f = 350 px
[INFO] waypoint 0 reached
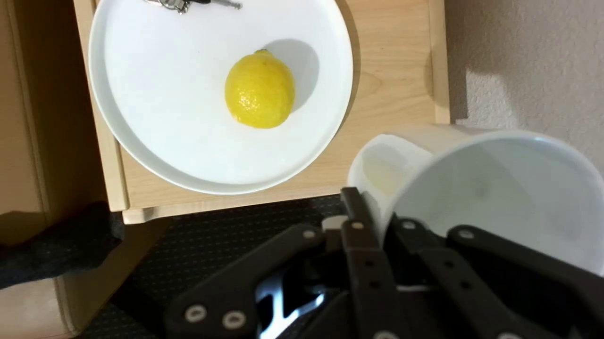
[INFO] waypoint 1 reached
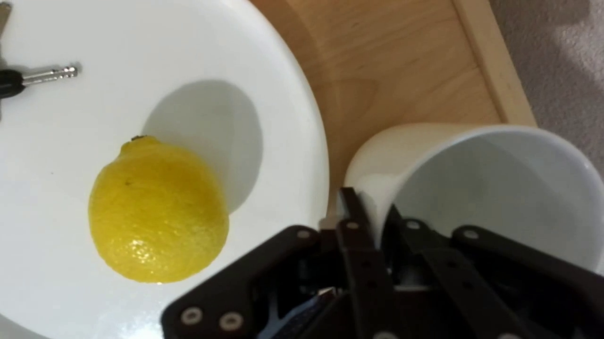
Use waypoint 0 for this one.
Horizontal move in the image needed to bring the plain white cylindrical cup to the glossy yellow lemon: left.
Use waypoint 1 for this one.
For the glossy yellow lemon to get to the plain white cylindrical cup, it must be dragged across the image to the right.
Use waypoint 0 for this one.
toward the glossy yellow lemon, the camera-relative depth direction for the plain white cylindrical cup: farther
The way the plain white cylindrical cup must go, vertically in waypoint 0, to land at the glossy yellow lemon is up.
